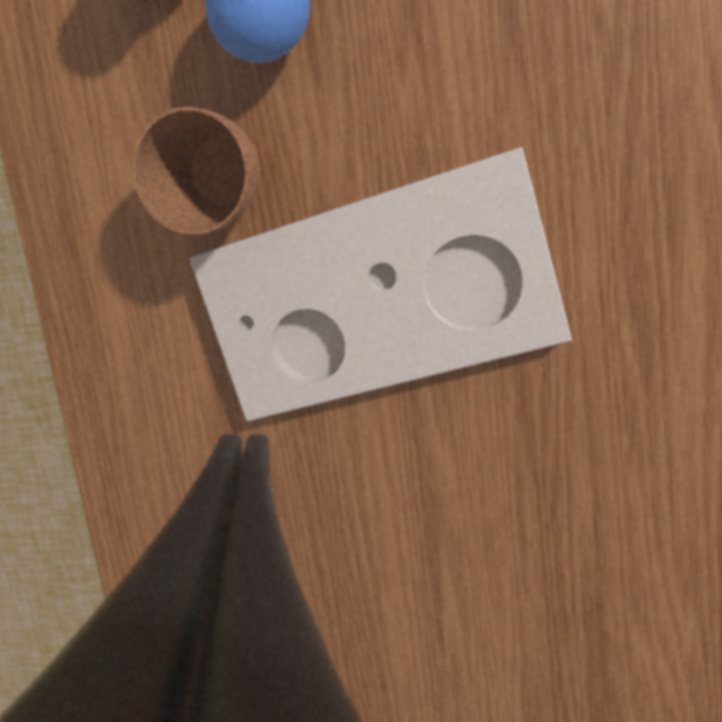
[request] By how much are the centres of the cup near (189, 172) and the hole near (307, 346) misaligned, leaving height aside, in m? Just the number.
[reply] 0.084
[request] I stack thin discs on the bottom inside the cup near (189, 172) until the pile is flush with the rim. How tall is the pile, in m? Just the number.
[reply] 0.038
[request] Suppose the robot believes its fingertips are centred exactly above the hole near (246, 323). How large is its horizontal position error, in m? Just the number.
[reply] 0.066
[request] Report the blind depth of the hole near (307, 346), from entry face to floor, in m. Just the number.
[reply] 0.010
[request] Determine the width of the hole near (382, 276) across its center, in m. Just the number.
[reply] 0.012
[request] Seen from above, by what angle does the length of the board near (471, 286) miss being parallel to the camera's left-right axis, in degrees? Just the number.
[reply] 17
